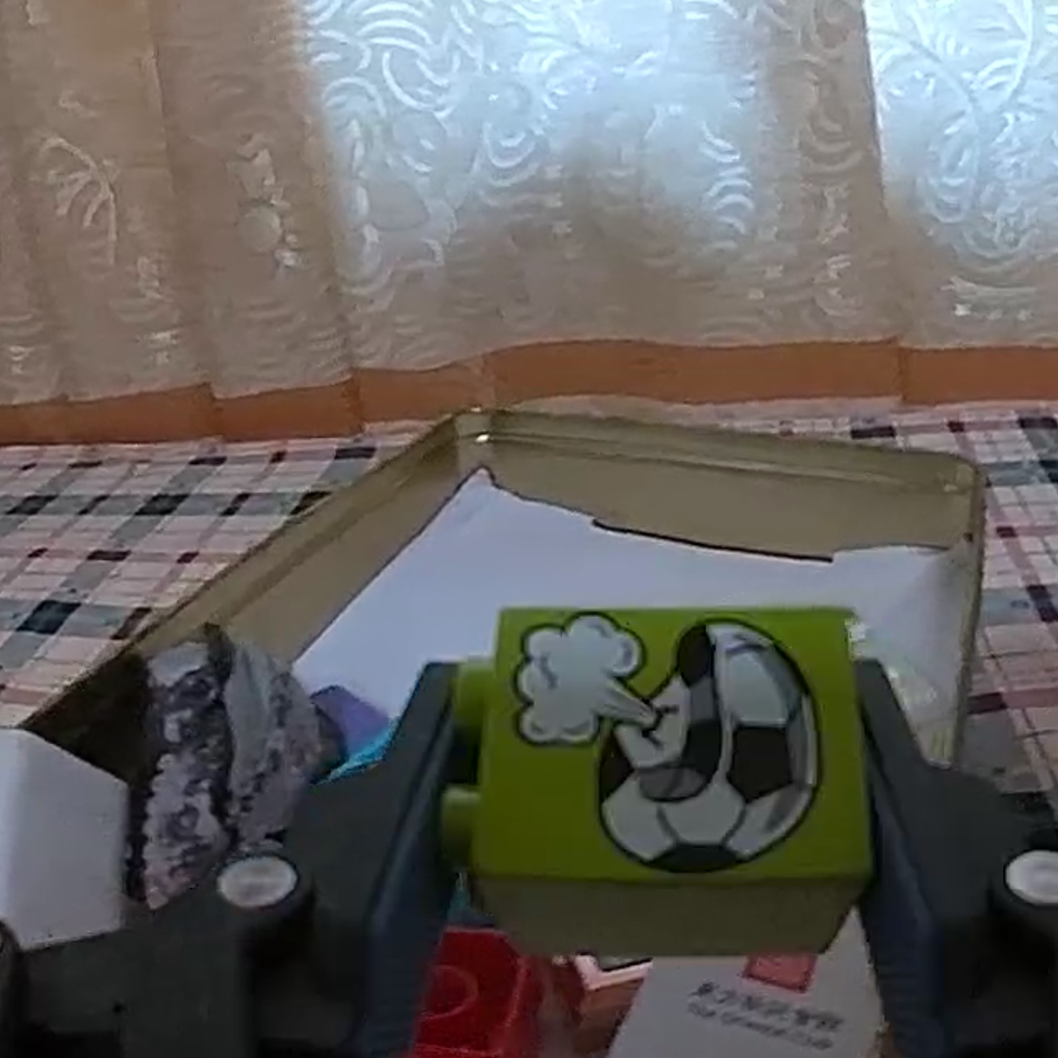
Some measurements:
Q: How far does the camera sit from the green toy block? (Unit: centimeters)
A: 9.2
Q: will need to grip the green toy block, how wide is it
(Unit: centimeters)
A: 3.8
